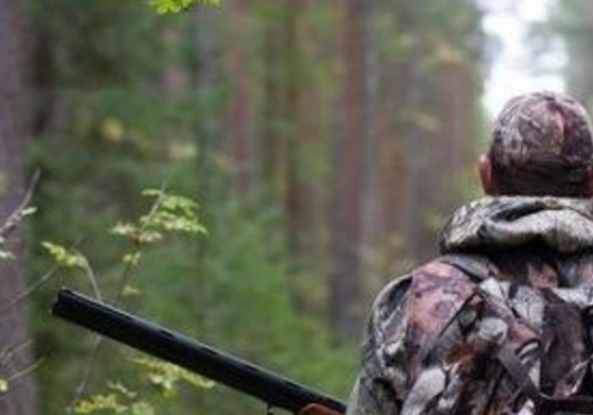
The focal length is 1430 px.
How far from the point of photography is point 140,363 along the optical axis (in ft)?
16.7

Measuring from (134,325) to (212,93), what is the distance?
11.1 m

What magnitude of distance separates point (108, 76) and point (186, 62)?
0.93m

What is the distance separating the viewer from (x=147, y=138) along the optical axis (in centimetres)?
1707

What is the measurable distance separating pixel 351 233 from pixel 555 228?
24.9 meters

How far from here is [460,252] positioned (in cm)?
347

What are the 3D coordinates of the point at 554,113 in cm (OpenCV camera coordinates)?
(63, -23, 348)

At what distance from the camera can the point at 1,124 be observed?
1164 centimetres

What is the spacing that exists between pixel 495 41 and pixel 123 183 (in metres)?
53.3

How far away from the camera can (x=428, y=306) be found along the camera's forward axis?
333cm

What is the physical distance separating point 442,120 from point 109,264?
40460 millimetres

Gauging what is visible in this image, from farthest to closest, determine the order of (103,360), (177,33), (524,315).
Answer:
(177,33)
(103,360)
(524,315)

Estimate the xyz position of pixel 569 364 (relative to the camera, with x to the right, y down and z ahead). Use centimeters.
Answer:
(62, 35, 320)

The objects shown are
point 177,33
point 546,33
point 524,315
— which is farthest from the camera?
point 546,33

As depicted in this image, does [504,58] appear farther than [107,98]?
Yes

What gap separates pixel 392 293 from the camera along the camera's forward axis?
347 centimetres

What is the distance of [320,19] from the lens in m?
27.4

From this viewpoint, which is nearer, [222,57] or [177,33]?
[177,33]

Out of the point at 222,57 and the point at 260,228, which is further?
the point at 222,57

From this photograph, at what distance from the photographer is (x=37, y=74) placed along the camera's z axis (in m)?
16.7

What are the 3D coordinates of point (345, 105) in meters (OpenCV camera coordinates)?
(1.01, -2.07, 29.34)

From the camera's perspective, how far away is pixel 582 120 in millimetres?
3520

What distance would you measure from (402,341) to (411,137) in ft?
152
